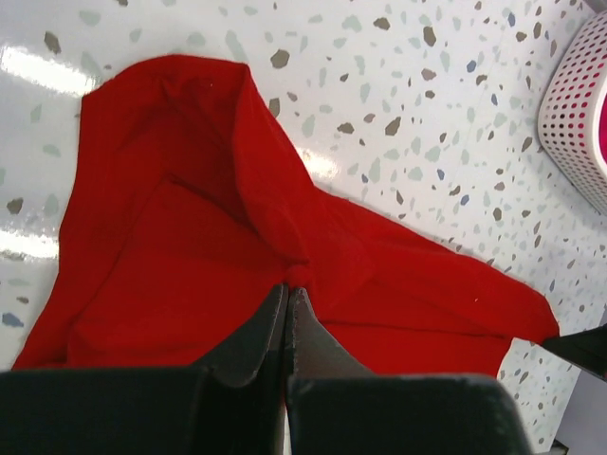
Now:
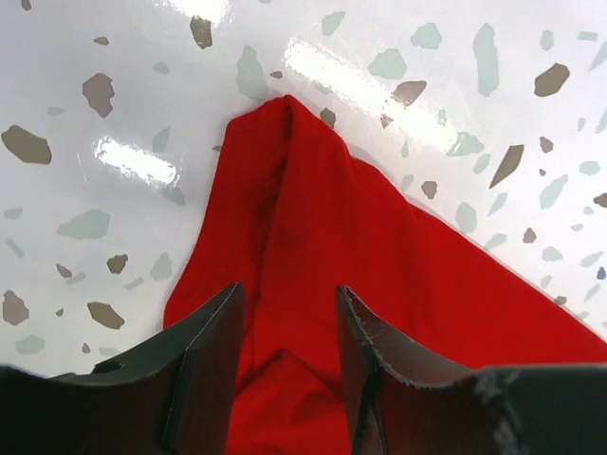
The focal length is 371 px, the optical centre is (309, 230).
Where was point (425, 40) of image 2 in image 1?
[195, 41]
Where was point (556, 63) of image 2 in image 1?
[279, 49]
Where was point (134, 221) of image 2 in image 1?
[24, 172]
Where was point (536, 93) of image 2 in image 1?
[274, 66]
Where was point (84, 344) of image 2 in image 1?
out of view
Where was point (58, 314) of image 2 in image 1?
out of view
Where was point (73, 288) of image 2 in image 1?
out of view
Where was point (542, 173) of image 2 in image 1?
[297, 114]
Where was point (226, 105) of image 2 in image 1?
[78, 88]
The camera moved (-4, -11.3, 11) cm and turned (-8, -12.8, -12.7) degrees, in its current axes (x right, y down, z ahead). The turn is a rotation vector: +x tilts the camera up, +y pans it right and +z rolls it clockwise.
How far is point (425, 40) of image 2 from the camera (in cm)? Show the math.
Match in image 1: (195, 41)
Lens distortion: small
Without the rotation = (195, 41) rotated by (8, 12.8, 12.7) degrees = (327, -35)
Parallax in x = 327 - 425 = -98 px
Pixels from centre = 327 - 309 = 18 px
Depth = (focal length * move right - pixels from centre * move ahead) / parallax = (371 * (-4) - 18 * 11) / (-98) = (-1484 - 198) / (-98) = -1682 / (-98) = 17.2 cm
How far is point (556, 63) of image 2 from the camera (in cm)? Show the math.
Match in image 1: (279, 49)
Lens distortion: small
Without the rotation = (279, 49) rotated by (8, 12.8, 12.7) degrees = (414, -17)
Parallax in x = 414 - 556 = -142 px
Pixels from centre = 414 - 309 = 105 px
Depth = (focal length * move right - pixels from centre * move ahead) / parallax = (371 * (-4) - 105 * 11) / (-142) = (-1484 - 1155) / (-142) = -2639 / (-142) = 18.6 cm
